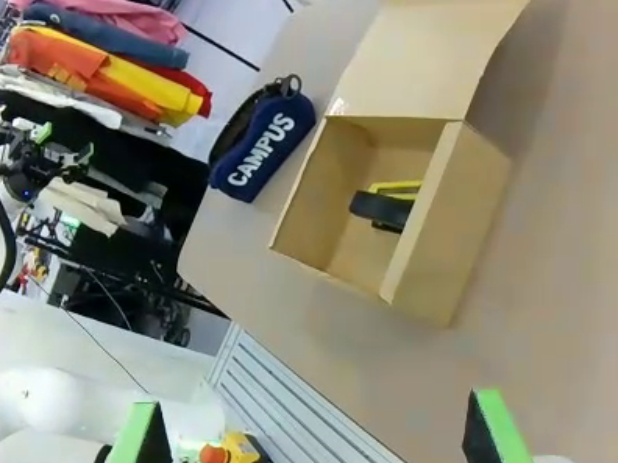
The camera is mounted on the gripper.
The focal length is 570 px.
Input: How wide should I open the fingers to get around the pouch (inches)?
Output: About 4.5 in.
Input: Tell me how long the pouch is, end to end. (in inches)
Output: About 8.4 in.
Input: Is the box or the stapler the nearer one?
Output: The box.
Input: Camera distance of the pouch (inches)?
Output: About 34.4 in.
